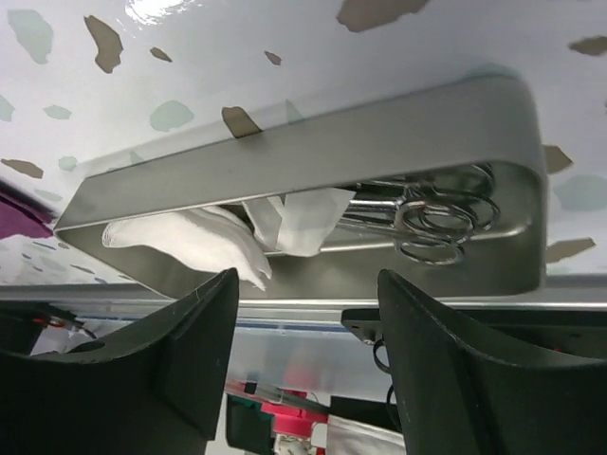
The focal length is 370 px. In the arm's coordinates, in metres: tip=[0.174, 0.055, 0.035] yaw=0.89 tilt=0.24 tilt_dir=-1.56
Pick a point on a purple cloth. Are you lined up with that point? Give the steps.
Purple cloth: pixel (20, 218)
Going straight down, the gripper lands at: (318, 227)
Offset right in the picture ≈ -0.179 m
Offset up in the picture ≈ -0.046 m, after correcting for the viewing angle (in raw pixels, the point is above the landing spot)
Picture right, in the arm's axes = (cos(yaw), sin(yaw)) = (cos(0.89), sin(0.89)) = (0.629, 0.777)
Picture up, in the arm's axes = (-sin(yaw), cos(yaw)) = (-0.777, 0.629)
Move = offset right × picture right + offset up × picture up = -0.179 × (0.629, 0.777) + (-0.046) × (-0.777, 0.629) = (-0.077, -0.168) m
Target = tip + move = (0.174, 0.055) + (-0.077, -0.168) = (0.097, -0.113) m
Length of the move = √((-0.077)² + (-0.168)²) = 0.185 m
Lined up (within 0.02 m)? 0.185 ≥ 0.02, so no
